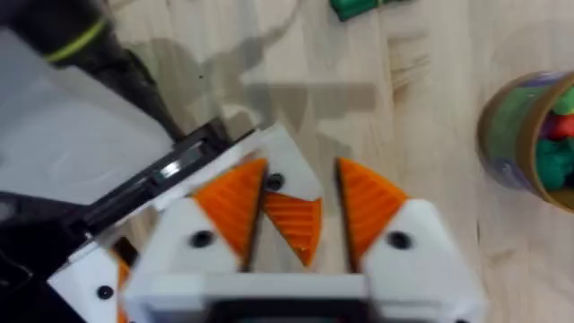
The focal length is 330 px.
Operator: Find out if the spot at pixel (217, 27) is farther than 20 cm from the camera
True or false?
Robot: True
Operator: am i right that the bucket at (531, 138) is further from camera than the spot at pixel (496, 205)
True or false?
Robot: False
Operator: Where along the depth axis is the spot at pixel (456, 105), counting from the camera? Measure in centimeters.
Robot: Around 37.9 cm.
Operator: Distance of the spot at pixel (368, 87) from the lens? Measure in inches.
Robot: That's 14.7 in.
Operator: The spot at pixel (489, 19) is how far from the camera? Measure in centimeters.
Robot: Roughly 36.3 cm.
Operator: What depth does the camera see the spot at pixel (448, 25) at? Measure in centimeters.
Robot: About 36.3 cm.
